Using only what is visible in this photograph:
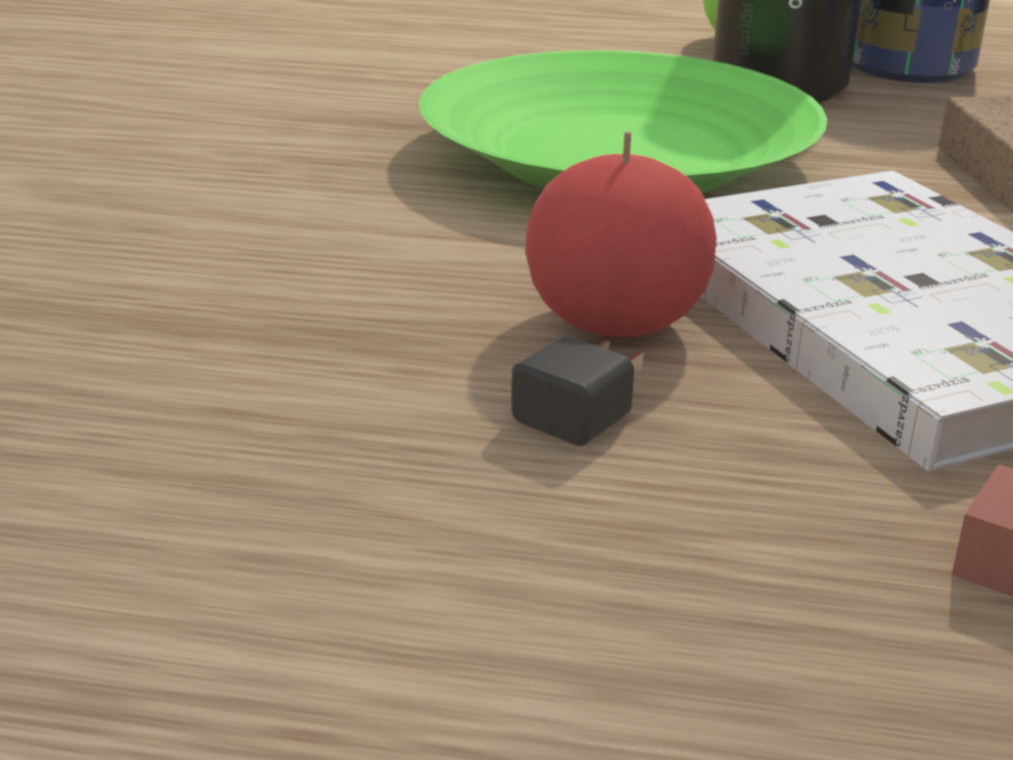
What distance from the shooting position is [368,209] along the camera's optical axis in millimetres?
568

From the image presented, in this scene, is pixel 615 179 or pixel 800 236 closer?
pixel 615 179

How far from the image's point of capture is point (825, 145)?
650 mm

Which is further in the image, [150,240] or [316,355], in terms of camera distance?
[150,240]

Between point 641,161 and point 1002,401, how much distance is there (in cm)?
13.7

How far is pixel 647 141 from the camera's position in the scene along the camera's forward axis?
63.8 centimetres

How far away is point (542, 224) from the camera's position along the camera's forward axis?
44.7cm

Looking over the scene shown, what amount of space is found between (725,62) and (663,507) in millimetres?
392

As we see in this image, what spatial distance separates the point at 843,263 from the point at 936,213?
2.68 inches

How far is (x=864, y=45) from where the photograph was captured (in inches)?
29.42

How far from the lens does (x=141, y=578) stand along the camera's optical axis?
1.135 ft

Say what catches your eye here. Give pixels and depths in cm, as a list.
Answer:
- plate (617,99): 68.0 cm

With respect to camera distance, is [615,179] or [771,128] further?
[771,128]

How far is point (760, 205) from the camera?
0.530 meters

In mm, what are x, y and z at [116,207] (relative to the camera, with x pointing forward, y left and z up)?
(564, 161, 71)

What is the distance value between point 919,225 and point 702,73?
19.8cm

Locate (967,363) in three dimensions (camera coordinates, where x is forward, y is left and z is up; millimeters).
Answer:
(418, -141, 5)

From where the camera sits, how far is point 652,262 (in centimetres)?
43.3
